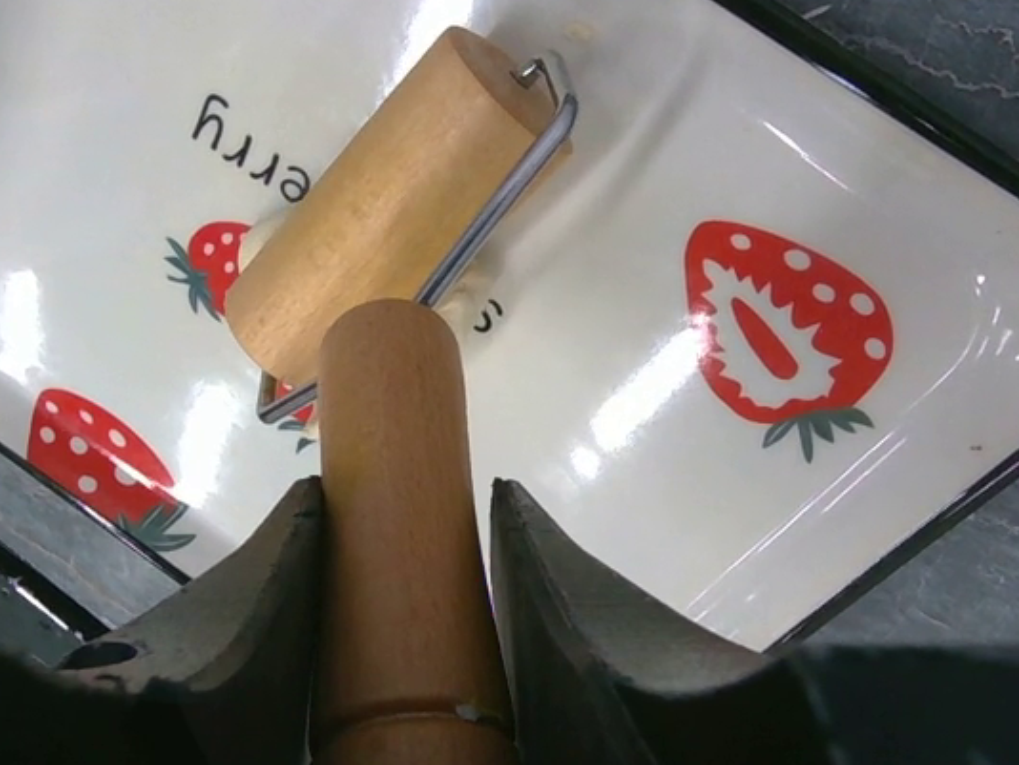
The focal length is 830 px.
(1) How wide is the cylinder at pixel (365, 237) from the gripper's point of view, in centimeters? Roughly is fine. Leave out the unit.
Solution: 3
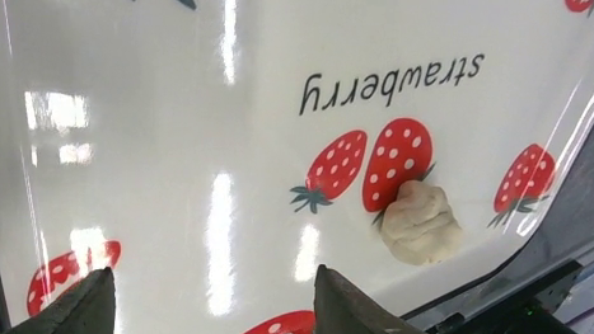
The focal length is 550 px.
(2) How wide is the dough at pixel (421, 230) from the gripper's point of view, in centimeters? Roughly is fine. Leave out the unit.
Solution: 4
